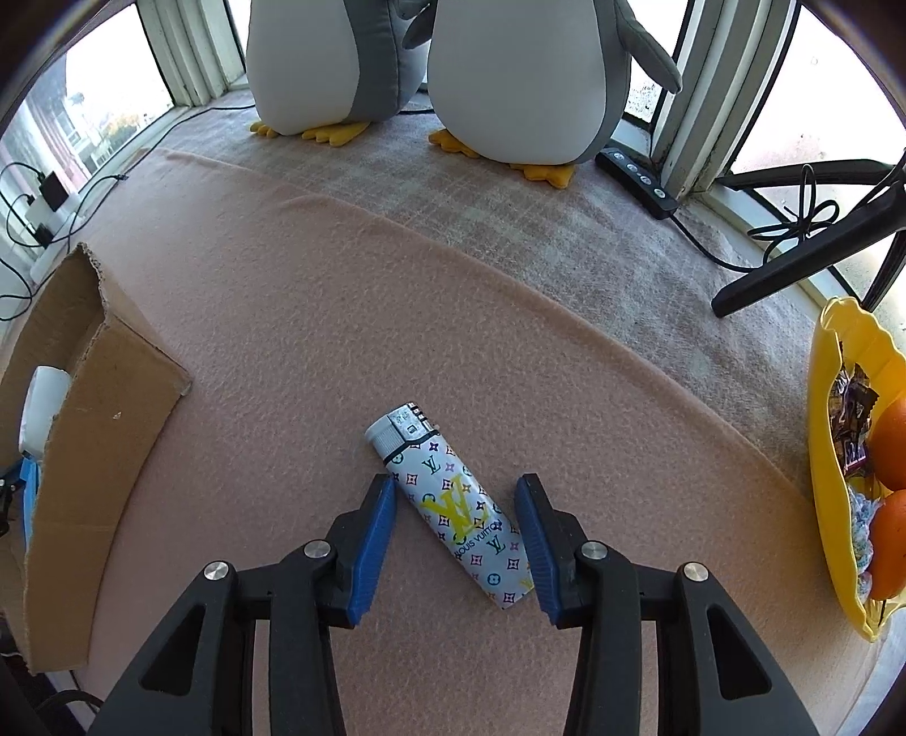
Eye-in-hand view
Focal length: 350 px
<question>need width of the patterned lighter seen at (432, 476)
I need it in m. No need to be exact. Number only.</question>
<answer>0.02</answer>
<question>Could you estimate how far the patterned lighter seen at (432, 476) is from the camera? I need it in m. No need to be exact. Number only.</question>
<answer>0.12</answer>
